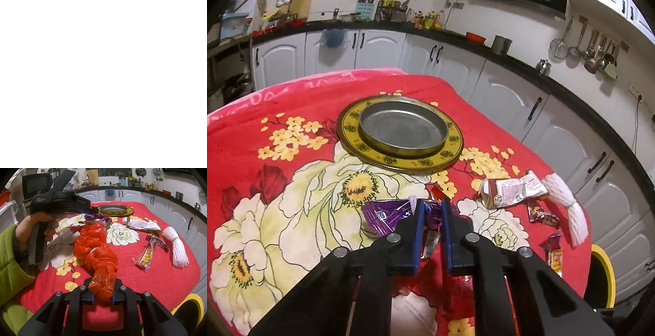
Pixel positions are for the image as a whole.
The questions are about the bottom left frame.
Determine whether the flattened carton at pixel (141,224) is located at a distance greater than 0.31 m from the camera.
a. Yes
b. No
b.
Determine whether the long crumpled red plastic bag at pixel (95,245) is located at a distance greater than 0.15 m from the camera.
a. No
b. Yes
a.
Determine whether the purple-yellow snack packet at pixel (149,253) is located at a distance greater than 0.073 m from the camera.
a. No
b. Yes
b.
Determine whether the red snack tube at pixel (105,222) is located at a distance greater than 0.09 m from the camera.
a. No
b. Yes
b.
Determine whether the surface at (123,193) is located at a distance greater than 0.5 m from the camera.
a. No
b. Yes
b.
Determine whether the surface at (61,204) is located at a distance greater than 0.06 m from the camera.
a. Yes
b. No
a.
